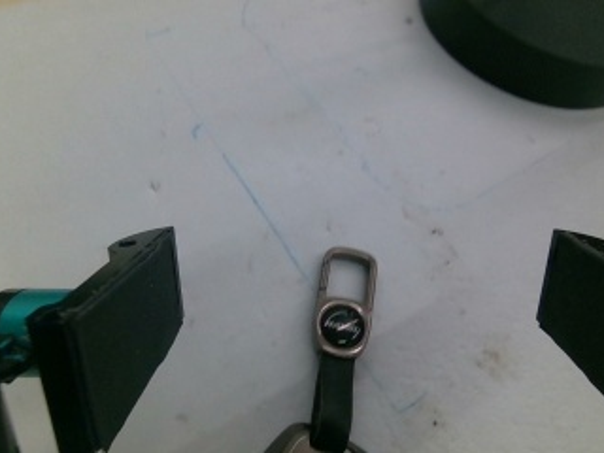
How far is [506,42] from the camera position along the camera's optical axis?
204mm

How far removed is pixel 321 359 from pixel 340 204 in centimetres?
6.8

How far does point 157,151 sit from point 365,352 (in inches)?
4.74

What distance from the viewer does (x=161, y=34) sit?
21.5cm

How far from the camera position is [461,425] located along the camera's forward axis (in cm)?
14.0

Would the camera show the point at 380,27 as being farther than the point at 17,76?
Yes

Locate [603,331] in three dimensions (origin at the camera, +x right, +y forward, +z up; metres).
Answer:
(0.058, 0.076, -0.020)

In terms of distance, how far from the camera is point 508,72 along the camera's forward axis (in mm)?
214

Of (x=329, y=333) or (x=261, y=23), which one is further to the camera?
(x=261, y=23)

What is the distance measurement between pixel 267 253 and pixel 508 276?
0.102 meters

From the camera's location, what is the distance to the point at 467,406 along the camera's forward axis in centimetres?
14.3

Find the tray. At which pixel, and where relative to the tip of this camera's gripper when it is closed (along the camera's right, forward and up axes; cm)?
(570, 65), offset (12.0, 8.4, 8.8)

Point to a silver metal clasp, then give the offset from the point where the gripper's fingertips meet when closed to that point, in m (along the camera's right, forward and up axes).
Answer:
(346,304), offset (0.002, 0.034, -0.021)

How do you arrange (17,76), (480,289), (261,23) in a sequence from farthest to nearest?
(261,23), (17,76), (480,289)

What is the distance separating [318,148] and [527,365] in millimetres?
125

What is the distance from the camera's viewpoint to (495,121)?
211 millimetres

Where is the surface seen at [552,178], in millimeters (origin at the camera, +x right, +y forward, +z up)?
(124, 197, 24)

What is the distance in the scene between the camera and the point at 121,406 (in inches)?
2.80

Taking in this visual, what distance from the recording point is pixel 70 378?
0.060 metres
